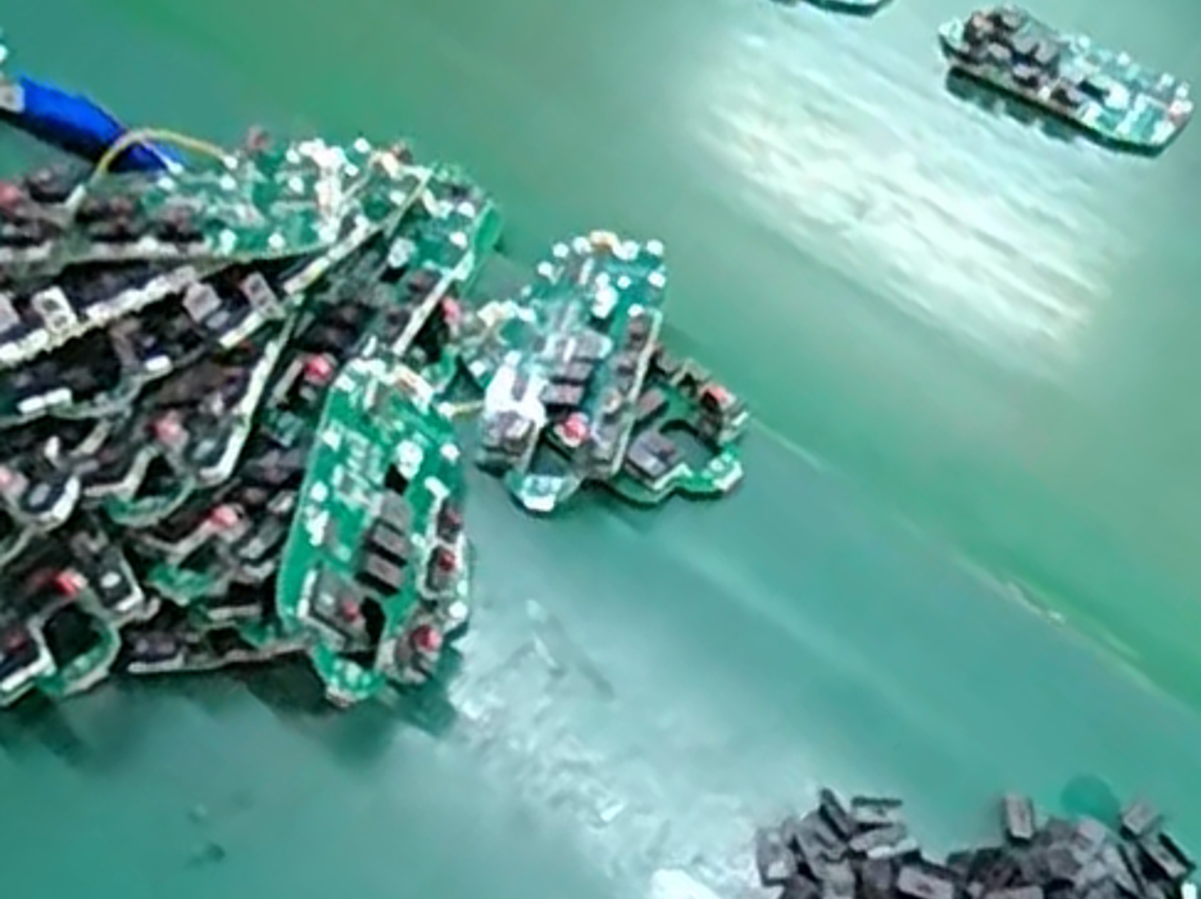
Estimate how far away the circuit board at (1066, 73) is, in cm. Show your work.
Opposite edges: (941, 27), (1182, 131)
True size ~ 10.1 cm
Size in the image = sqrt((1182 - 941)**2 + (131 - 27)**2) = 262 px
Focal length ~ 1570 px
Distance = focal length * true size / size in the image = 1570 * 10.1 / 262 = 60.5 cm
